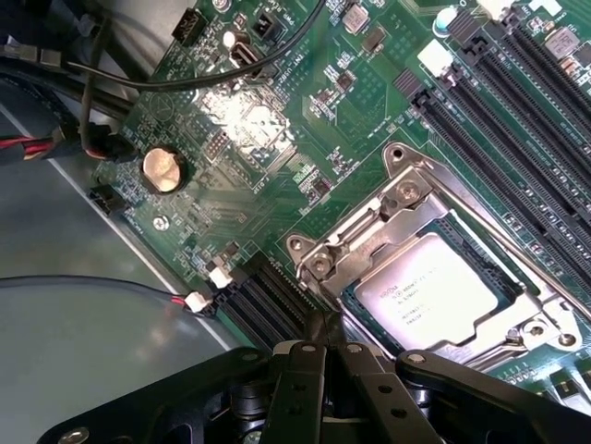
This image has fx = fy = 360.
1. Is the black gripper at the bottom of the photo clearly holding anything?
No, it isn't clearly holding anything, though its tips are over the board.
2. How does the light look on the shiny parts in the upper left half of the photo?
There is a bright, washed-out glare on the shiny parts there.
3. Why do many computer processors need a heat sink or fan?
They get hot while working and need the heat carried away so they don't overheat.
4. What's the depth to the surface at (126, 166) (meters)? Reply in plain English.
In this image, the depth of the surface at (126, 166) is roughly 0.178 m.
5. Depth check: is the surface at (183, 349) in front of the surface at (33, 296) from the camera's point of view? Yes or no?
No.
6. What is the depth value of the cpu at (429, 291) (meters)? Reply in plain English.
The cpu at (429, 291) appears at a camera distance of 0.140 m.
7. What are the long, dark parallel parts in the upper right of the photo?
Memory slots
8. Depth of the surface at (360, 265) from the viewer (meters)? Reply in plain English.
The range from the camera to the surface at (360, 265) is 0.145 m.
